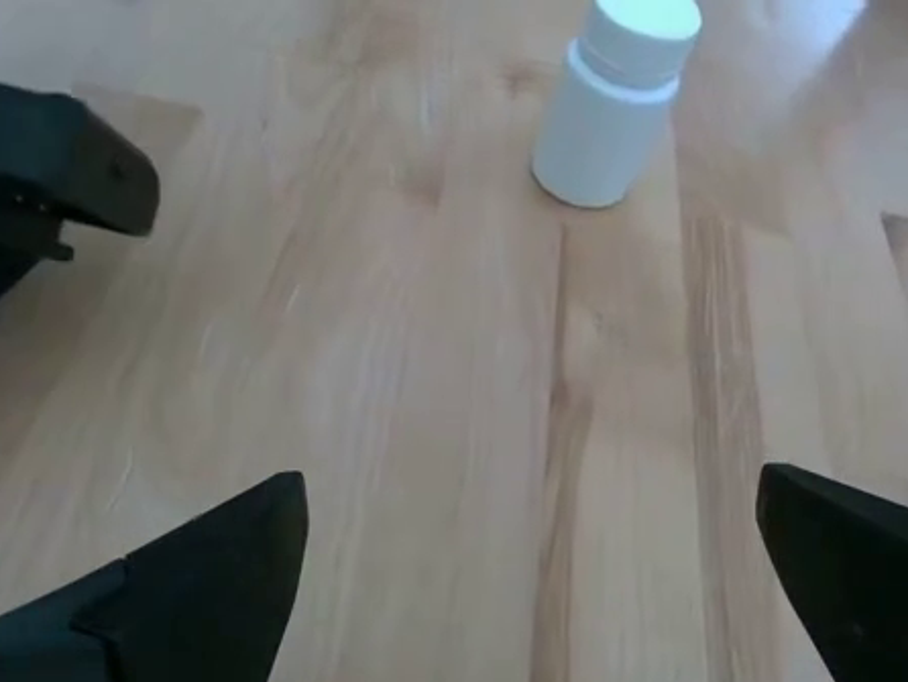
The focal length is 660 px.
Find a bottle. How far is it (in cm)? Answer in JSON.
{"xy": [609, 110], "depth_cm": 21.7}
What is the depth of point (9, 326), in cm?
18.6
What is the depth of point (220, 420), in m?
0.183
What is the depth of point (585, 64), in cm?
21.4
